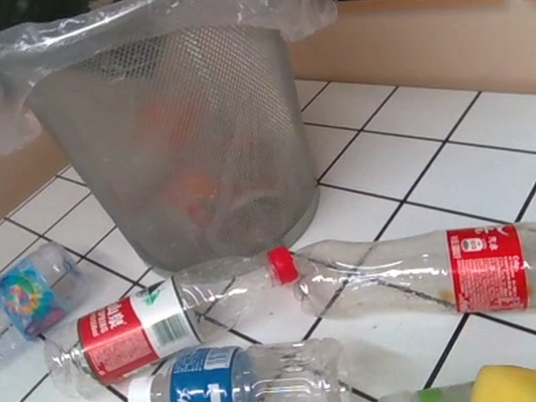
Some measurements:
From the viewpoint of someone facing the lens, which side is the red-label bottle @ x=127, y=330 on when compared to the blue-label bottle @ x=237, y=386, right or left?
(A) right
(B) left
-> (A) right
From the camera's view, to catch the blue-label bottle @ x=237, y=386 before it topples sideways into the red-label bottle @ x=127, y=330, put the support on its left or right side?
(A) right
(B) left
-> (B) left
